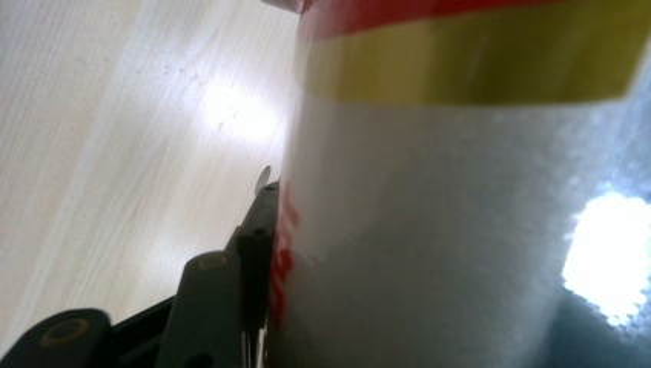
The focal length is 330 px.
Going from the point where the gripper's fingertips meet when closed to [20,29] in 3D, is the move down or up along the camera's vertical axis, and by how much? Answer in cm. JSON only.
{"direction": "up", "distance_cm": 6.6}

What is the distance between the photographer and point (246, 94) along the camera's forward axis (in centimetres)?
34.1

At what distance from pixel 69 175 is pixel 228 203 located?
24.9 centimetres

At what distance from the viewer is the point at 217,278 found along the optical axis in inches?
2.77

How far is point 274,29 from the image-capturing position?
33.9 centimetres

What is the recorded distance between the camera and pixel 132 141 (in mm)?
211

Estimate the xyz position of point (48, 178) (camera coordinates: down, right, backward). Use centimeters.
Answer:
(-0.3, -13.8, -16.5)

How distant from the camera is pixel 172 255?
0.336 metres

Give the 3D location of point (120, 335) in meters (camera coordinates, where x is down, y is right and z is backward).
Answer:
(0.029, -0.039, -0.064)

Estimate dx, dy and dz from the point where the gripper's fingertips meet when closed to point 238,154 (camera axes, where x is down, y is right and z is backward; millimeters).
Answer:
(-41, -109, -277)

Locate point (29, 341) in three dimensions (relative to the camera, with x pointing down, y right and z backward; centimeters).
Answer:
(2.6, -4.9, -5.5)

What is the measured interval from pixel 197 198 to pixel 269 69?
0.526 feet

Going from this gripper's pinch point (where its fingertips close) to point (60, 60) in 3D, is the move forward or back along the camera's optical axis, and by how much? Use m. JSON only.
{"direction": "forward", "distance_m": 0.035}

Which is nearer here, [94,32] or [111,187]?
[94,32]

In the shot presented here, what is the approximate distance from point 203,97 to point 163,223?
115 millimetres

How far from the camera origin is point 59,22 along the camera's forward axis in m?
0.140

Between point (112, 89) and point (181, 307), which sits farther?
point (112, 89)

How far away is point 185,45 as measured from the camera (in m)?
0.220

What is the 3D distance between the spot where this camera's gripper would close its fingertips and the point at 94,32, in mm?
148

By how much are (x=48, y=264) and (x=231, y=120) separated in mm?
192

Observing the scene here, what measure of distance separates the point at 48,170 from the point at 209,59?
137mm

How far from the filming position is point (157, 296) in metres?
0.338

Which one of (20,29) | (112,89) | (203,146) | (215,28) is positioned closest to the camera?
(20,29)

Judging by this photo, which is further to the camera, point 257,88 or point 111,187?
point 257,88

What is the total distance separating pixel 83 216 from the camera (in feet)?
0.653

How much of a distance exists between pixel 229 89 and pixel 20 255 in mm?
195

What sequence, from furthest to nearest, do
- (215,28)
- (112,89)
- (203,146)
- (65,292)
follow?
(203,146), (215,28), (65,292), (112,89)
